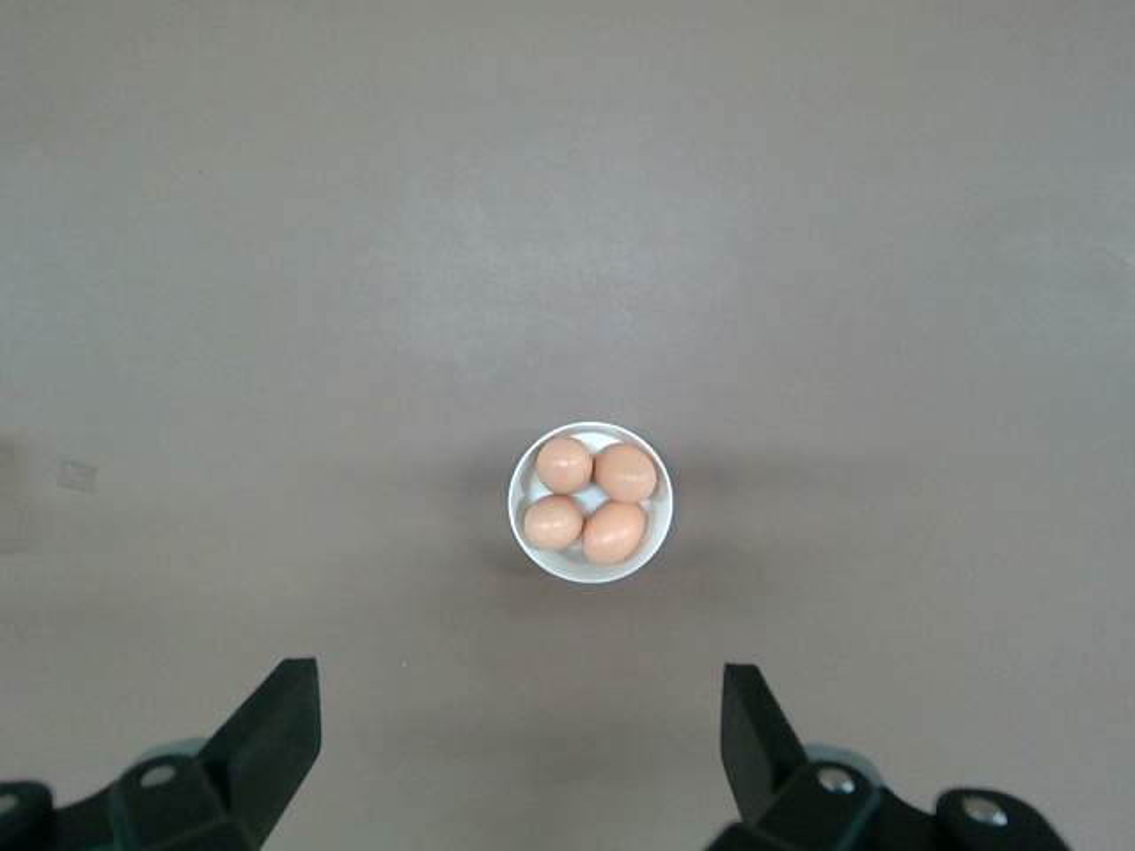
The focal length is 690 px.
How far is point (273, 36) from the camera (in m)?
0.510
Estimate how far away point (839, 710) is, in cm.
56.1
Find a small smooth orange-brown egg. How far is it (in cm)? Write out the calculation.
Pixel: (616, 527)
Edge pixels: (584, 533), (644, 533)
Apparent size = 644 - 584 = 60 px
Real size ≈ 4.4 cm
Depth = focal length × real size / apparent size = 690 × 4.4 / 60 = 50.6 cm
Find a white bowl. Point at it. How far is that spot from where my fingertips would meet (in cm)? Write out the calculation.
Where the fingertips would meet: pixel (526, 678), depth ≈ 16.4 cm
White bowl: pixel (570, 566), depth ≈ 50.7 cm
Ahead = object depth - fingertip depth = 50.7 - 16.4 = 34.3 cm
Right of the fingertips ≈ 0.9 cm
Down from the fingertips ≈ 4.2 cm
Straight-line distance = √(ahead² + right² + down²) = √(34.3² + 0.9² + 4.2²) = 34.6 cm
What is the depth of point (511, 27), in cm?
50.7
